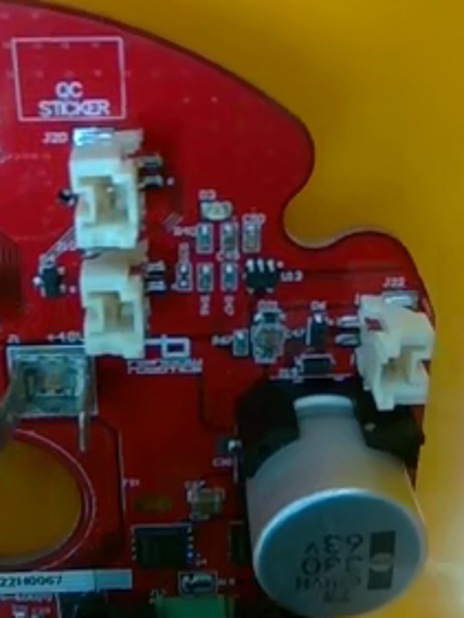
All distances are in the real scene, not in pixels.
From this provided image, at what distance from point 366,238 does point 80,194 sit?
2.8cm

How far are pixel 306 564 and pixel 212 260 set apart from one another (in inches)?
1.16

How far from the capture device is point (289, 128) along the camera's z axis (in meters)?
0.08

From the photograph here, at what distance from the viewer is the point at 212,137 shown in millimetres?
77

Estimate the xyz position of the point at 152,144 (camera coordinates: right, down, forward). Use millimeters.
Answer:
(-7, -15, 77)

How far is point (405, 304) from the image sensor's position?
8.7 centimetres

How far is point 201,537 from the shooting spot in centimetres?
10.0

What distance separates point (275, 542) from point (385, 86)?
1.83 inches

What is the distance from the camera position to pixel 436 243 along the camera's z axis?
95 millimetres

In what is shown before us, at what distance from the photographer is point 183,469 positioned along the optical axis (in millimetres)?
95

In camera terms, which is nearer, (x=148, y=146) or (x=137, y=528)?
(x=148, y=146)

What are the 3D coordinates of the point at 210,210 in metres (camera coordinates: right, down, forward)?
(-0.002, -0.009, 0.080)

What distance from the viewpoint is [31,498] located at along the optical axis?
0.318ft

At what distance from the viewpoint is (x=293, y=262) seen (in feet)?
0.28

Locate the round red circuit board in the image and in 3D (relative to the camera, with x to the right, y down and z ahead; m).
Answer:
(29, 313), at (-0.020, 0.000, 0.084)

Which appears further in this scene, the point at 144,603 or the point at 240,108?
the point at 144,603

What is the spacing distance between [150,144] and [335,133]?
0.02 meters
